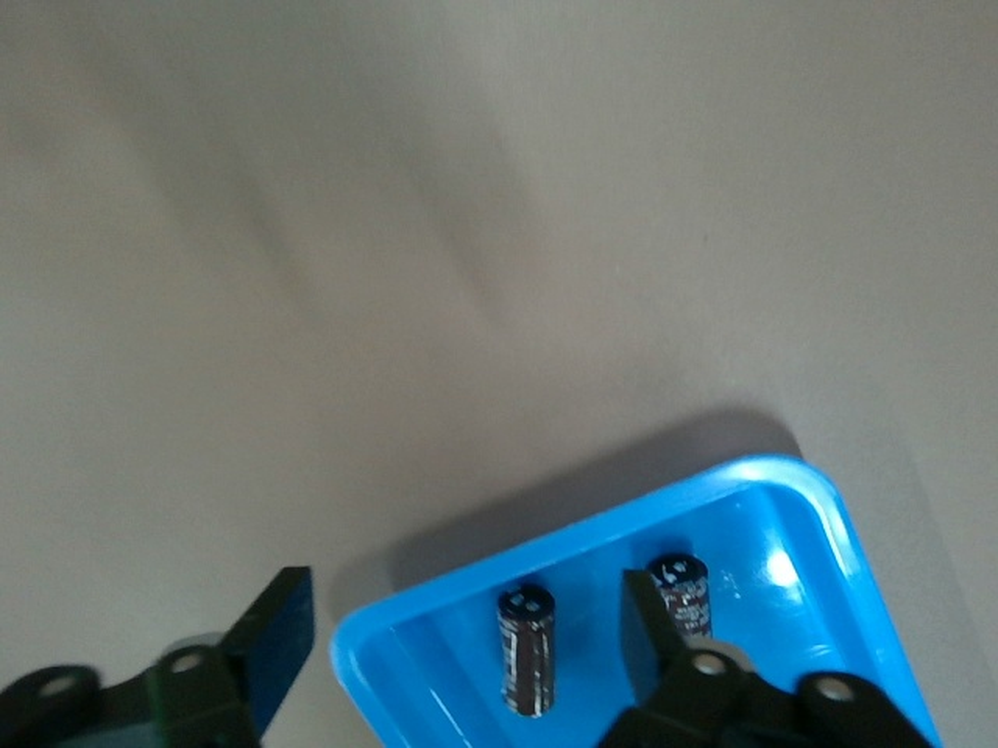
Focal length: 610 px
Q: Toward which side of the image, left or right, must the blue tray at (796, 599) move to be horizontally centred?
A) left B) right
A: A
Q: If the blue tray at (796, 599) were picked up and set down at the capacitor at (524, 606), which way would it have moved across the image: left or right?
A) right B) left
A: B
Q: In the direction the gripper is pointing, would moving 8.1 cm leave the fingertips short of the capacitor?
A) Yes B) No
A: A
